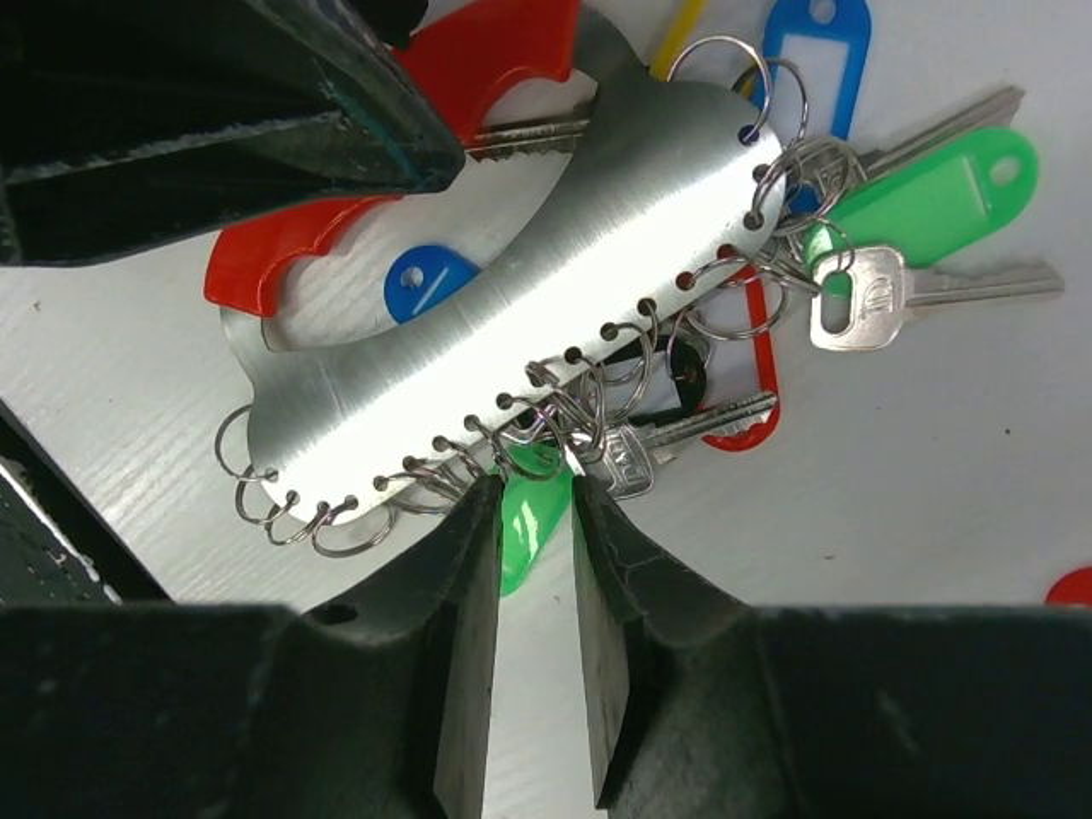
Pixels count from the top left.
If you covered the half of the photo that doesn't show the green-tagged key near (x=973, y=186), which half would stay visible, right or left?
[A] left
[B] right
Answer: B
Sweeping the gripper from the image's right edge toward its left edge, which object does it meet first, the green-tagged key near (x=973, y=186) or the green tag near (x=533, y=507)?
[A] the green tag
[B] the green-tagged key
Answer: B
